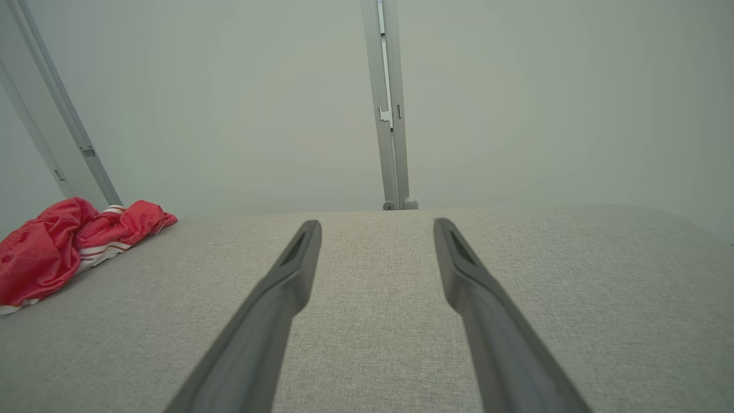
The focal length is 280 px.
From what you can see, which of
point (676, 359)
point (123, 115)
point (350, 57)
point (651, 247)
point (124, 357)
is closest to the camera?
point (676, 359)

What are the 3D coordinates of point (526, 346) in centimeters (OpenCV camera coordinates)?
(3.5, 3.1, 6.1)

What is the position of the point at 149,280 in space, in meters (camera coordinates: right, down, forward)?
(-0.294, 0.102, 0.375)

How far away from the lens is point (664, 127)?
62.4 cm

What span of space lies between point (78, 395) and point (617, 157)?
1016 mm

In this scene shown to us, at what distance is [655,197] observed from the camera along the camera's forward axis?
2.268 ft

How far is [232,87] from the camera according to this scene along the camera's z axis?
0.76 meters

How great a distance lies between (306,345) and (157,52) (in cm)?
89.9

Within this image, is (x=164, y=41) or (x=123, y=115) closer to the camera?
(x=164, y=41)

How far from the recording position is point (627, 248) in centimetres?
31.9

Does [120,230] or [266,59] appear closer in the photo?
[120,230]

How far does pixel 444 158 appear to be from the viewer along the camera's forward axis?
29.58 inches

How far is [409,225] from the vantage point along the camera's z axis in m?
0.43

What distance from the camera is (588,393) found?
0.19m

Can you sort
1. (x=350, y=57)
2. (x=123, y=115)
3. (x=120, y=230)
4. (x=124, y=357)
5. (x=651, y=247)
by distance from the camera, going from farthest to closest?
(x=123, y=115)
(x=350, y=57)
(x=120, y=230)
(x=651, y=247)
(x=124, y=357)

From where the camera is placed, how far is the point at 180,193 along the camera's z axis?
93.6 centimetres

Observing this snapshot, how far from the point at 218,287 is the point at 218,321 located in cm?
6.1

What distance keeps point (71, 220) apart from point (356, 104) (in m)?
0.60

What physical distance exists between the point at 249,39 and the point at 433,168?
577mm

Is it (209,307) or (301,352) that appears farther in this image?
(209,307)

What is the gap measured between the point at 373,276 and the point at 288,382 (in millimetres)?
135

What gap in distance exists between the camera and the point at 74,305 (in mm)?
350

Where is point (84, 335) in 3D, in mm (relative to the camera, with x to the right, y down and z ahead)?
(-316, 147, 300)
